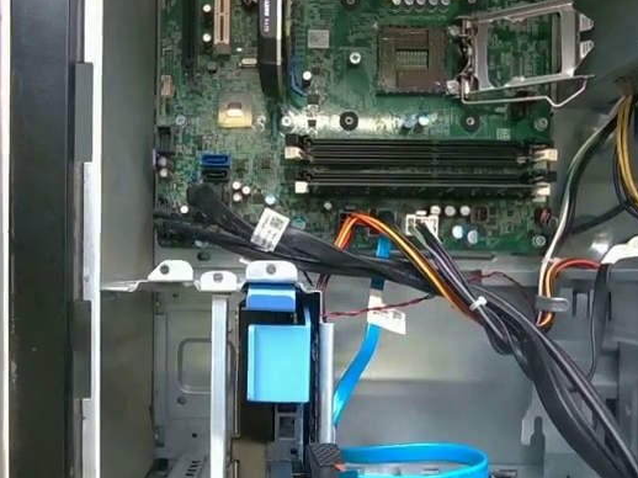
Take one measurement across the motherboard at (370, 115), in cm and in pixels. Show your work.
Physical size ≈ 24.3 cm
Edge pixels: (157, 115), (551, 115)
Apparent size = 551 − 157 = 394 px
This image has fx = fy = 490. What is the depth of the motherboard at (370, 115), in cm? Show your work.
Depth = focal length × physical size / apparent size = 490 × 24.3 / 394 = 30.2 cm
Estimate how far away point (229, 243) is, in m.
0.249
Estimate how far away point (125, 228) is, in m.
0.246
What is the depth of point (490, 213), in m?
0.299
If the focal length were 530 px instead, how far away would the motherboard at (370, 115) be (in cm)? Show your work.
Depth = focal length × physical size / apparent size = 530 × 24.3 / 394 = 32.7 cm
